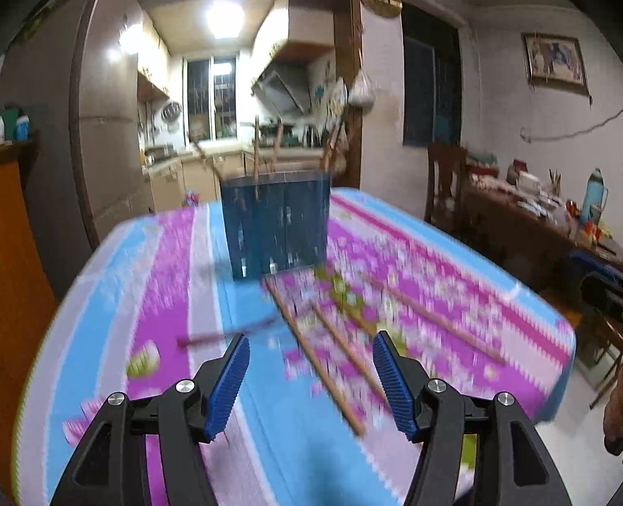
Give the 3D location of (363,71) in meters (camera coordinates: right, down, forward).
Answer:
(0.326, -1.158, 1.277)

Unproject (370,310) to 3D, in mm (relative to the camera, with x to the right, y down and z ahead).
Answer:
(71, 68, 294)

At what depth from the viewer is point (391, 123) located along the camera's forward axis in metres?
1.53

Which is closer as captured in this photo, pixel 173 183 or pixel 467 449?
pixel 467 449

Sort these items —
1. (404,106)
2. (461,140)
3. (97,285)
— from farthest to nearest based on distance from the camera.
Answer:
(461,140) → (404,106) → (97,285)

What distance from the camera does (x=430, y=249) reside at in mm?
447

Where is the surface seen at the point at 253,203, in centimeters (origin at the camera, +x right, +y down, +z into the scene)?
(-6.9, -6.0, 29.6)

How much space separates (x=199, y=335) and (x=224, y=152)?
9.889 ft

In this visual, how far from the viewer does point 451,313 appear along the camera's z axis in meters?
0.28

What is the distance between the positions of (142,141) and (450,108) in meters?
3.40

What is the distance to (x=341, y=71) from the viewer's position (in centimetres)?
142.2

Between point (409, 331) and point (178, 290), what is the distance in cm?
30.6

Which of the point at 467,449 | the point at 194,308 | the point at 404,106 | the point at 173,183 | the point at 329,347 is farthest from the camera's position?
the point at 173,183

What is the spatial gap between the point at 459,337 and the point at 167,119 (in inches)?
145.62

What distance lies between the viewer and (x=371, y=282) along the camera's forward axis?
13.62 inches

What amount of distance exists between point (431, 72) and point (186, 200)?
2751 millimetres

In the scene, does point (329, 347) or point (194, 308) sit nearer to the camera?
point (329, 347)

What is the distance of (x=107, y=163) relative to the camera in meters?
0.67

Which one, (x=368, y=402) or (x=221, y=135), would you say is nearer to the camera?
(x=368, y=402)

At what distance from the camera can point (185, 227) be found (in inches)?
21.19

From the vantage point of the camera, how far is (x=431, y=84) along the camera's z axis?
1.57 meters

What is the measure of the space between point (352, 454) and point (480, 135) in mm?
2582

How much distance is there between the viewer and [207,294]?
1.037 ft
